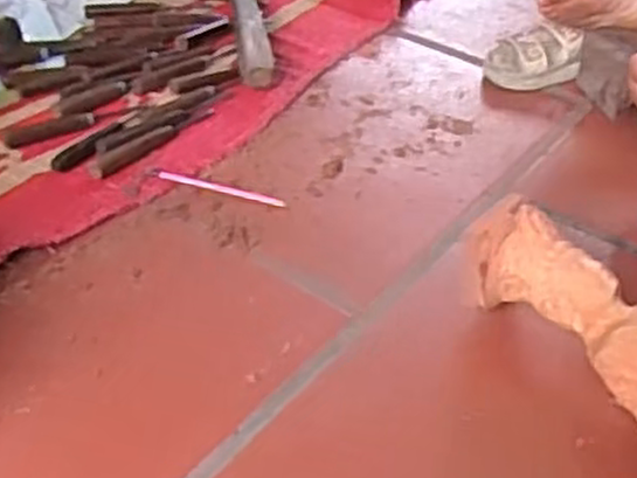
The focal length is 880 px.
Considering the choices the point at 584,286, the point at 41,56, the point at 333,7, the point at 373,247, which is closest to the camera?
the point at 584,286

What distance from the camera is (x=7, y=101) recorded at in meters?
1.18

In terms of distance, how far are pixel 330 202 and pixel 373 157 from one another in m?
0.11

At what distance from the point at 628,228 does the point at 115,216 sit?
1.915 ft

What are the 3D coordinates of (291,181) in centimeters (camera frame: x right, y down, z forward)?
(-3.1, -6.8, 103.9)

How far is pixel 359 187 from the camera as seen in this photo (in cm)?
103.8

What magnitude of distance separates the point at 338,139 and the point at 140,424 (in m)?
0.47

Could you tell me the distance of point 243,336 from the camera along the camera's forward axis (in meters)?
0.87

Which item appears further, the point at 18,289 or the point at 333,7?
the point at 333,7

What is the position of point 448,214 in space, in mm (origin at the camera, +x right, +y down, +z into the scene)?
(150, -29, 1012)

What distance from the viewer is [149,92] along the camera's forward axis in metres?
1.18

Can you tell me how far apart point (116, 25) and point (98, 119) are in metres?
0.27

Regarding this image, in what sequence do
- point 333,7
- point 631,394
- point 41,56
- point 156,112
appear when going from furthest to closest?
point 333,7 > point 41,56 > point 156,112 > point 631,394

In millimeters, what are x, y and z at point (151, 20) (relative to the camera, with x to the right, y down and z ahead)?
(-255, -334, 1348)

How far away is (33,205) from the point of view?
0.98 metres

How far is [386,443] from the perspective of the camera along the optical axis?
28.70 inches

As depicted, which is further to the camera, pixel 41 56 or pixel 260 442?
pixel 41 56

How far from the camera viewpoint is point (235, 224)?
97.8cm

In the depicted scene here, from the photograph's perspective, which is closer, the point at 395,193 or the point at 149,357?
the point at 149,357

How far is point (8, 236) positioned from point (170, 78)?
1.217ft

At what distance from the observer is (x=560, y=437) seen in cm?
74.1

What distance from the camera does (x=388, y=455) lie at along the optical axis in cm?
72.0

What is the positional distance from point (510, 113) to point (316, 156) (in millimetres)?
280
